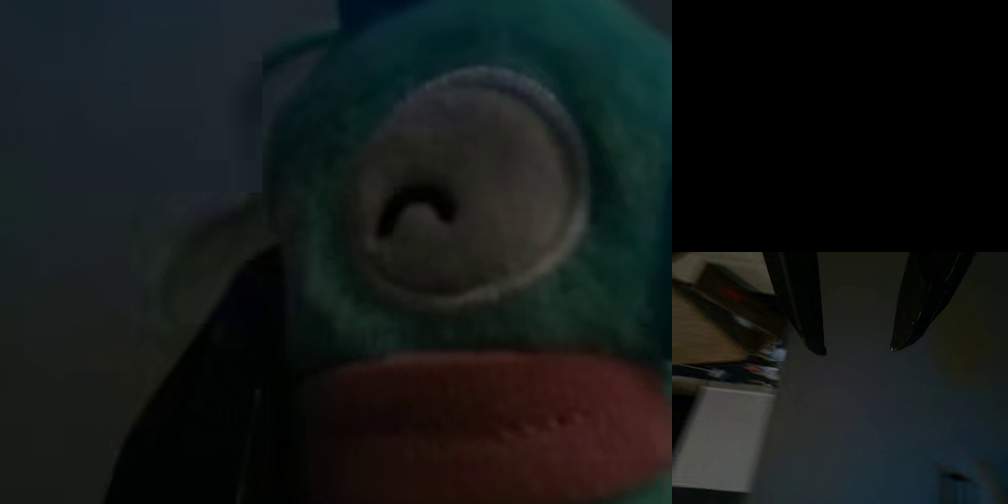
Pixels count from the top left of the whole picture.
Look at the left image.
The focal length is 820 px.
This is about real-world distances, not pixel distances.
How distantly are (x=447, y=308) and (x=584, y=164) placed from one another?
0.018 m

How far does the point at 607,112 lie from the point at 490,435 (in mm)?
30

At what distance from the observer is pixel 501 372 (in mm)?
70

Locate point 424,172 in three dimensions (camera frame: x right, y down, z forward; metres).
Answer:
(0.008, -0.007, 0.076)

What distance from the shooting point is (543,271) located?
0.235 ft

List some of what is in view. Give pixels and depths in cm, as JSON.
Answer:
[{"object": "teal plush keychain", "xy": [507, 285], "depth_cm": 7.2}]

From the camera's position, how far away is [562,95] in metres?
0.074

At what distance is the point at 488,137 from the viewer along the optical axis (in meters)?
0.074

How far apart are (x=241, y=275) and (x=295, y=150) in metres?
0.019

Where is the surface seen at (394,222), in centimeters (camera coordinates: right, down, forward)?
(0.6, -0.3, 7.9)

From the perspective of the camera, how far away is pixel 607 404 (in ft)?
0.227

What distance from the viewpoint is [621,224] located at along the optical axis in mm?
72

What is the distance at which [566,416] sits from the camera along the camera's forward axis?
0.068 meters

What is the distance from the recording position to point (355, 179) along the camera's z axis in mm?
80

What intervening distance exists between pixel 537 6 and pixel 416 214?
24 mm
